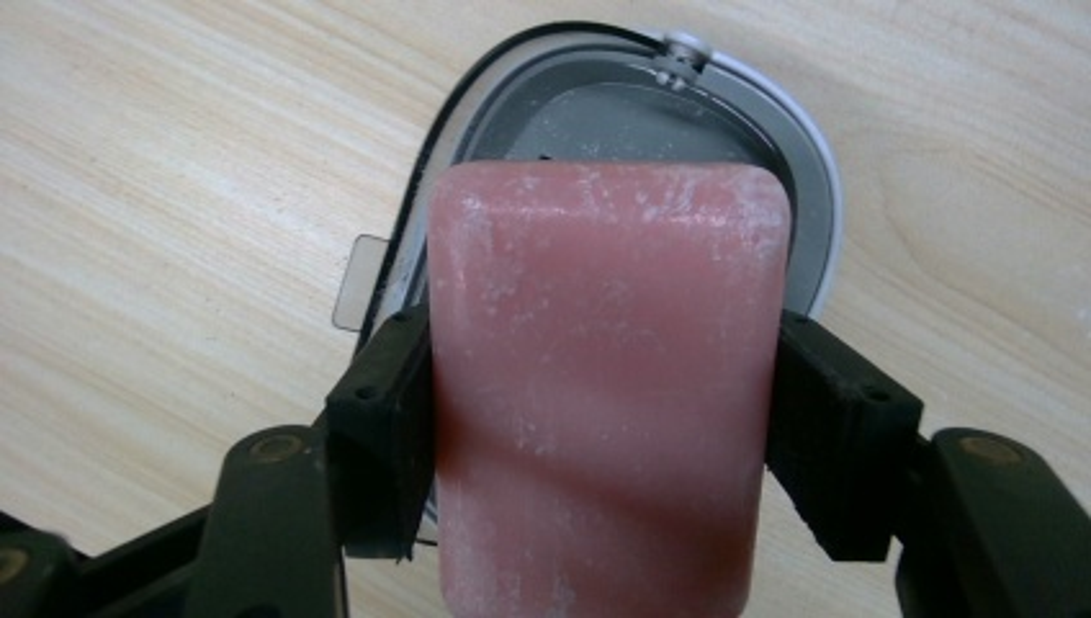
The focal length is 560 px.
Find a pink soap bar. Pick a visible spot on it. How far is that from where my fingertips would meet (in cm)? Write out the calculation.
Where the fingertips would meet: at (588, 341), depth ≈ 11.2 cm
Pink soap bar: at (608, 263), depth ≈ 7.2 cm
Forward = object depth - fingertip depth = 7.2 - 11.2 = -4.0 cm
Right of the fingertips ≈ -0.1 cm
Down from the fingertips ≈ -1.2 cm
Distance = √(forward² + right² + down²) = √((-4.0)² + (-0.1)² + (-1.2)²) = 4.2 cm
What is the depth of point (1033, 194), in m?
0.148
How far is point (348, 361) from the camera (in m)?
0.189
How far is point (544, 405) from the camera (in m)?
0.077
